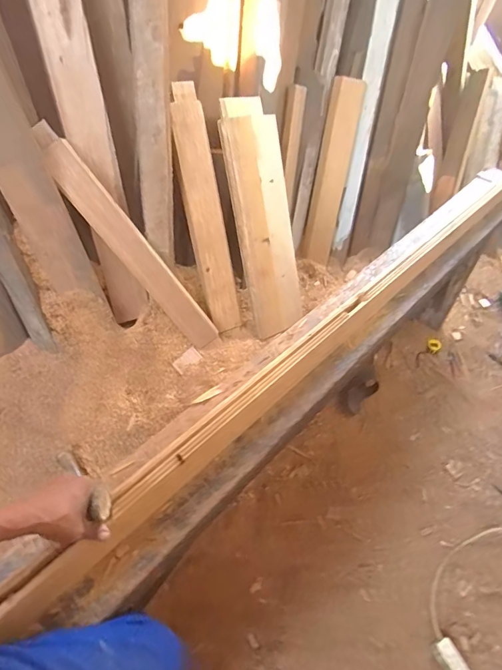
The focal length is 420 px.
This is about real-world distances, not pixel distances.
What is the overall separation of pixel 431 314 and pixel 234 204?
1.027 meters

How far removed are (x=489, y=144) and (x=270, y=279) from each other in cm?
136.6

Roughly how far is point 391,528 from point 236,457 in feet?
2.755

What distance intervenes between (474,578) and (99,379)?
1.254 meters

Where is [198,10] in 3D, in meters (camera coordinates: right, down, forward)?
(-0.134, -0.831, 1.067)

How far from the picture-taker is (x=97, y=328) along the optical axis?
1.209m

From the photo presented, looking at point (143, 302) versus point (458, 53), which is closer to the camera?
point (143, 302)

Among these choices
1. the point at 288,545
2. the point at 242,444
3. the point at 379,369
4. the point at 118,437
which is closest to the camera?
the point at 242,444

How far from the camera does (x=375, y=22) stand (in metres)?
1.446

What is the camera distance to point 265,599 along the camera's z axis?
3.936 feet

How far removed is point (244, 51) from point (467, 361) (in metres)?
1.453

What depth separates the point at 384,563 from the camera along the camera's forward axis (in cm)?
126.9

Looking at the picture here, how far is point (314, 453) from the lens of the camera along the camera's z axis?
1450 millimetres

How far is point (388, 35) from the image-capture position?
57.49 inches

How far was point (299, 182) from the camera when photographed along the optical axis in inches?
64.34

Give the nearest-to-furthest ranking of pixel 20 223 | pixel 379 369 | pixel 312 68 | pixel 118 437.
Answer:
1. pixel 20 223
2. pixel 118 437
3. pixel 312 68
4. pixel 379 369

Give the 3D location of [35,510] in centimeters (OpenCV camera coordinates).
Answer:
(-25.9, 21.1, 50.1)

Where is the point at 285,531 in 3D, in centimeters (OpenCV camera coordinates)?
(10.8, 61.5, 130.5)

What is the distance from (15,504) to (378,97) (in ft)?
5.536

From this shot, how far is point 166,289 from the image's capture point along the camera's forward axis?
4.090 feet

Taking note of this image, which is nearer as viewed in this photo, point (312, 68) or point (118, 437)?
point (118, 437)

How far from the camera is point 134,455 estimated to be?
0.761 meters

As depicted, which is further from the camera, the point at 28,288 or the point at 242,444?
the point at 28,288
